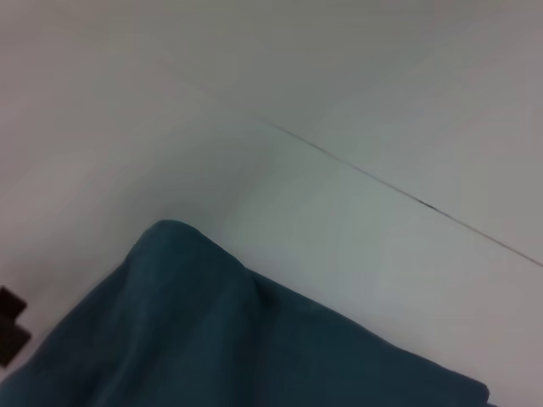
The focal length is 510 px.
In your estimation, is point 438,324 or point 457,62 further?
point 457,62

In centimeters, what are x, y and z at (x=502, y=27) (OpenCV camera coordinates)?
(25.9, -20.4, 59.7)

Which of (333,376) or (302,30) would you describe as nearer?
(333,376)

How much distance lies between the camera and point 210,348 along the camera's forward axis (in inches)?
12.89

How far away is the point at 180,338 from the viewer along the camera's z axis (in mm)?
332

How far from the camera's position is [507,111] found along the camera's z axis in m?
0.50

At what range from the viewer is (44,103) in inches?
19.12

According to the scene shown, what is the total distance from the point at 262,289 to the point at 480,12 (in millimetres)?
459

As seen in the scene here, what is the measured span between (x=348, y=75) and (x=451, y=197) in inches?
6.96

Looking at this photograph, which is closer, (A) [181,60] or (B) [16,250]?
(B) [16,250]

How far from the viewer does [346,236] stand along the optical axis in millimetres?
394

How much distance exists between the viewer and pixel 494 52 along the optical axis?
0.56 m

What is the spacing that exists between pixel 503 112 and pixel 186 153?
30.5 cm

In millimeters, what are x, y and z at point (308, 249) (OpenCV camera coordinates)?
(23, 34, 385)

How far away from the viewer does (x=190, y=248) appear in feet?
1.20

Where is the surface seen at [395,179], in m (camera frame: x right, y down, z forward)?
(0.101, -0.022, 0.436)

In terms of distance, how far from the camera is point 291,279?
0.37 m

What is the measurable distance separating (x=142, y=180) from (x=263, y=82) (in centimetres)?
16.7

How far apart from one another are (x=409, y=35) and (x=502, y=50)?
102 millimetres

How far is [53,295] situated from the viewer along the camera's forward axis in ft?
1.16

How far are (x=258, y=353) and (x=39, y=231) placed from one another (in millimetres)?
190
